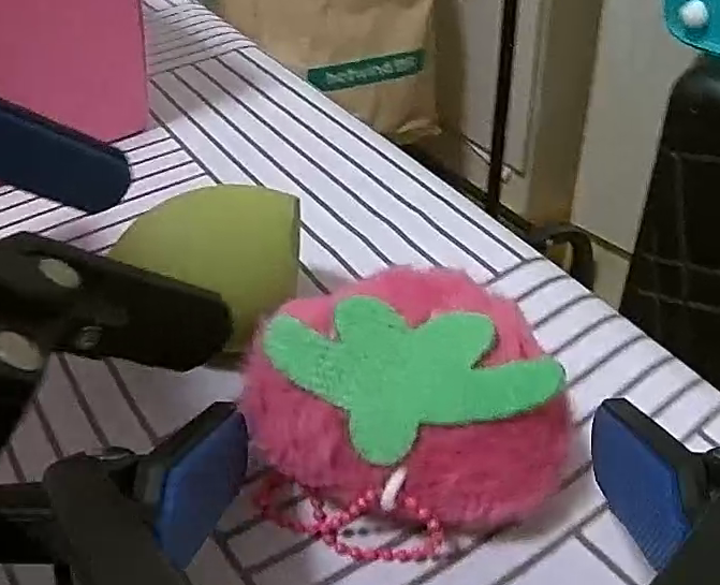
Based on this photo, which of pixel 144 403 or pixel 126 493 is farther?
pixel 144 403

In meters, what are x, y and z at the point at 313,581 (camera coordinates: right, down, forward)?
(-0.009, 0.055, 0.146)

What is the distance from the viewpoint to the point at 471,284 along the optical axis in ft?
0.518

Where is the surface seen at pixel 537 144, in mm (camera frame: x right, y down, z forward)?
(250, -208, 1098)

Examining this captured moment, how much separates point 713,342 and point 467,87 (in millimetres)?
715

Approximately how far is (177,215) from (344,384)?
6.3 cm

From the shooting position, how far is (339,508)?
0.151 metres

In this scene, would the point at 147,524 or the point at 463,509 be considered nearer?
the point at 147,524

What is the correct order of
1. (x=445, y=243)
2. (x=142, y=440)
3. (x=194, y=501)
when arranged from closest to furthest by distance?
1. (x=194, y=501)
2. (x=142, y=440)
3. (x=445, y=243)

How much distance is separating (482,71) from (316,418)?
1.203 m

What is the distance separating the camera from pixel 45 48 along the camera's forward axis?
0.234 metres

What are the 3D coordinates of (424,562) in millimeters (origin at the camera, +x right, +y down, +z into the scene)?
(12, 53, 149)

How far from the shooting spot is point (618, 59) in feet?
3.018

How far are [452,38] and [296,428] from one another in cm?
124.4

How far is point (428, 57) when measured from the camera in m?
1.152

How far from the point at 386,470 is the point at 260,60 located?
0.228 metres

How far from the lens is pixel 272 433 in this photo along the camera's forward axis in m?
0.145

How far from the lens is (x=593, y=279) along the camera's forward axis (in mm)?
1124

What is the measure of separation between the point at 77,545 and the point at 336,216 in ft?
0.541

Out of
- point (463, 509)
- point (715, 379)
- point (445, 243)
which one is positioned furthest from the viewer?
point (715, 379)

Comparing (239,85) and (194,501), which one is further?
(239,85)

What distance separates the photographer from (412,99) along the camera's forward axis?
1166 millimetres

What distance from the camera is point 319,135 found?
0.274 m
